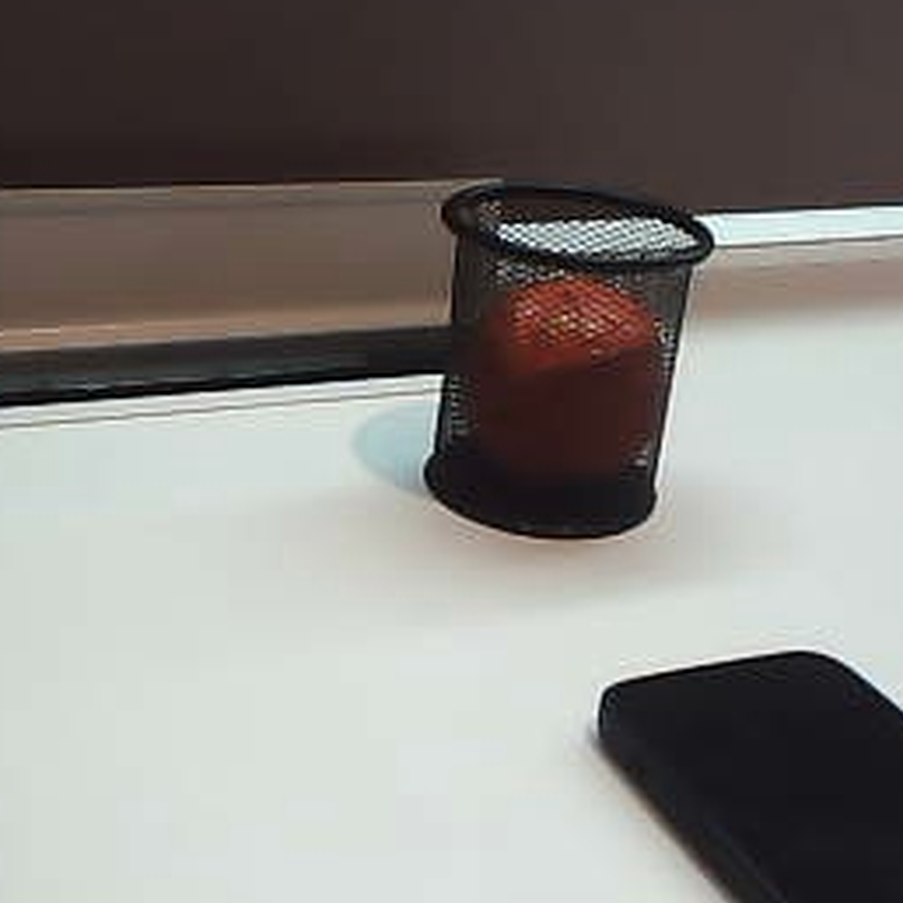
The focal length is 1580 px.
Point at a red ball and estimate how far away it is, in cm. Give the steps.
Location: (561, 358)
Edge pixels: (561, 278), (561, 481)
Apparent span = 481 - 278 = 203 px
Physical span ≈ 6.7 cm
Depth = focal length · physical span / apparent span = 1580 · 6.7 / 203 = 52.1 cm
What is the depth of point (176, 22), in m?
0.669
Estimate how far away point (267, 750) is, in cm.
40.9
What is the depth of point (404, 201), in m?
0.721
